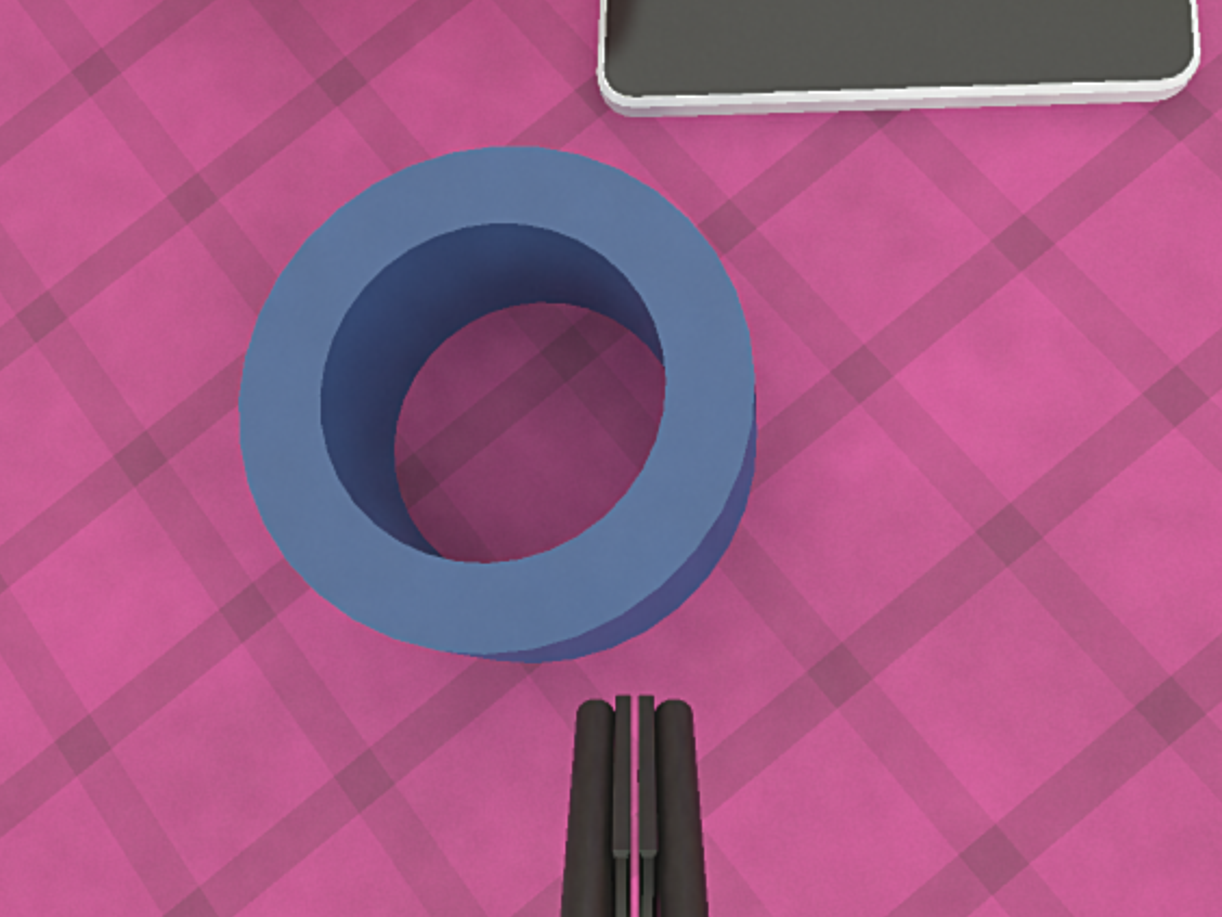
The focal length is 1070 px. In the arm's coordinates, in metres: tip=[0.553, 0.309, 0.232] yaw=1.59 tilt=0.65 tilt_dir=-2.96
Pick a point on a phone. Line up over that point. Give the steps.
Phone: at (891, 40)
Going straight down, the gripper lands at: (706, 719)
Gap right in the image: about 0.051 m
Gap up in the image: about 0.173 m
Image right, in the arm's axes = (cos(yaw), sin(yaw)) = (cos(1.59), sin(1.59)) = (-0.019, 1.000)
Image up, in the arm's axes = (-sin(yaw), cos(yaw)) = (-1.000, -0.019)
Move = gap right * image right + gap up * image up = 0.051 * (-0.019, 1.000) + 0.173 * (-1.000, -0.019) = (-0.174, 0.048) m
New position = tip + move = (0.553, 0.309) + (-0.174, 0.048) = (0.379, 0.357) m
Length of the move = sqrt((-0.174)^2 + 0.048^2) = 0.180 m
Lined up to begin with (within 0.02 m)? 0.180 >= 0.02, so no
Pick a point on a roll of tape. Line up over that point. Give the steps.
Roll of tape: at (419, 295)
Going straight down, the gripper lands at: (706, 719)
Gap right in the image: about -0.066 m
Gap up in the image: about 0.100 m
Image right, in the arm's axes = (cos(yaw), sin(yaw)) = (cos(1.59), sin(1.59)) = (-0.019, 1.000)
Image up, in the arm's axes = (-sin(yaw), cos(yaw)) = (-1.000, -0.019)
Move = gap right * image right + gap up * image up = -0.066 * (-0.019, 1.000) + 0.100 * (-1.000, -0.019) = (-0.099, -0.068) m
New position = tip + move = (0.553, 0.309) + (-0.099, -0.068) = (0.454, 0.241) m
Length of the move = sqrt((-0.099)^2 + (-0.068)^2) = 0.120 m
Lined up to begin with (within 0.02 m)? 0.120 >= 0.02, so no
